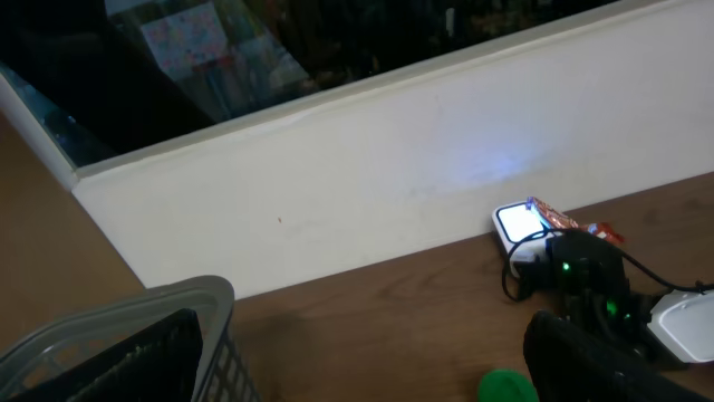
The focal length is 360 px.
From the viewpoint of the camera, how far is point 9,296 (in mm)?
518

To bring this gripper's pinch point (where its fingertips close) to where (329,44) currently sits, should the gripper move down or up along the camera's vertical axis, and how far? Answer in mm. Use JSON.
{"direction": "up", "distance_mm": 303}

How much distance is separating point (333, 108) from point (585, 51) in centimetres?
44.6

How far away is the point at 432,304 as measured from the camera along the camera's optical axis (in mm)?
664

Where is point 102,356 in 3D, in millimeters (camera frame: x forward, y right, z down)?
(68, -49, 29)

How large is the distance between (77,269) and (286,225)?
0.375m

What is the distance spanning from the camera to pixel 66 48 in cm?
59.6

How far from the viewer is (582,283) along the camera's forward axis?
44.2 centimetres

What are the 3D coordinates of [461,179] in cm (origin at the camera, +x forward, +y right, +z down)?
(71.9, 20.2, -4.3)

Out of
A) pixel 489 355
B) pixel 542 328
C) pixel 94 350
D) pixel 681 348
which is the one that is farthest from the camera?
pixel 489 355

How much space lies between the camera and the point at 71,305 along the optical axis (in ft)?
1.995

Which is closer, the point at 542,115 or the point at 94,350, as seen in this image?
the point at 94,350

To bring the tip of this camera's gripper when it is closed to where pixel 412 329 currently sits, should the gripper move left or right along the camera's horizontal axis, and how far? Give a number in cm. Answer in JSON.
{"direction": "right", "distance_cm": 9.3}

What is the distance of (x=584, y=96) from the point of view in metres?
0.654

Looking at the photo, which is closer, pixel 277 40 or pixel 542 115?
pixel 277 40

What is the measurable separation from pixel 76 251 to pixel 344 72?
1.905 feet

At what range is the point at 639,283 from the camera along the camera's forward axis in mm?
575

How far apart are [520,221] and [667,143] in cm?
34.8

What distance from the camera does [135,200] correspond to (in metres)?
0.697

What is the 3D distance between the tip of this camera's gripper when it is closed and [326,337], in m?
0.616

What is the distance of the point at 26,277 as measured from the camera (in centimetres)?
54.8

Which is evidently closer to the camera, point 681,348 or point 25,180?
point 681,348

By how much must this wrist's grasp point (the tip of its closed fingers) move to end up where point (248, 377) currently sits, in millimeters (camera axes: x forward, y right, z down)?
(327, -129, 173)

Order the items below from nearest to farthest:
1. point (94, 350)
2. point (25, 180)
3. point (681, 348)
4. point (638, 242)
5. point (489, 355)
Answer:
point (681, 348)
point (94, 350)
point (489, 355)
point (25, 180)
point (638, 242)

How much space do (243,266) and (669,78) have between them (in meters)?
0.899

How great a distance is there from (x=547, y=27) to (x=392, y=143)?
334 millimetres

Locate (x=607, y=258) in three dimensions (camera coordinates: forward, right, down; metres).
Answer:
(0.432, 0.298, 0.069)
